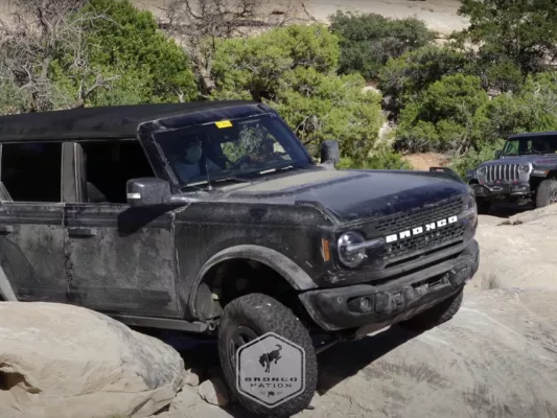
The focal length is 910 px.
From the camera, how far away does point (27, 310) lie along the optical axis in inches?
220

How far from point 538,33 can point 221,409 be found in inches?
1312

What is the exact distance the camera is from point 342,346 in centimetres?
657

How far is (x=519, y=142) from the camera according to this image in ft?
58.7

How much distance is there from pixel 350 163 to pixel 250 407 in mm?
20660

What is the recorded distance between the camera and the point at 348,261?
197 inches

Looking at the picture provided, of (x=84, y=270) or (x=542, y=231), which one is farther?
(x=542, y=231)

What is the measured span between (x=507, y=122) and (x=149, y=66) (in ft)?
40.0

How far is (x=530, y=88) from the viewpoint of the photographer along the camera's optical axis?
111ft

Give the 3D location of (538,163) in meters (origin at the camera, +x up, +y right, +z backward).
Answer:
(0.84, 4.81, -16.81)

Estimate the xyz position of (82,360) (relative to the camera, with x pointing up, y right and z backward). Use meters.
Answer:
(-0.86, -1.12, -5.19)

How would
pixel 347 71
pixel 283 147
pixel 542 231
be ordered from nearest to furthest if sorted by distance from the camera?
1. pixel 283 147
2. pixel 542 231
3. pixel 347 71

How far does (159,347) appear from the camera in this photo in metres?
5.96

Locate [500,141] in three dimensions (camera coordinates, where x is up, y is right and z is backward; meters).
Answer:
(2.18, 7.17, -29.46)

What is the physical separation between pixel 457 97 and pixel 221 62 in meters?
9.56

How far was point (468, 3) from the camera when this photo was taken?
120 ft

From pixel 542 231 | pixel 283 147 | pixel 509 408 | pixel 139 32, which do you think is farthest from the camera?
pixel 139 32

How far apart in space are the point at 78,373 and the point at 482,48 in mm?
33423

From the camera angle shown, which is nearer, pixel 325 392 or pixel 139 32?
pixel 325 392

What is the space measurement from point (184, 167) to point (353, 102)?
882 inches

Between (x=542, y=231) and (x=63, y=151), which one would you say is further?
(x=542, y=231)

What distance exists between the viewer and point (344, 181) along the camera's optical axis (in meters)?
5.88

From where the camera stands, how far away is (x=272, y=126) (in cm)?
673
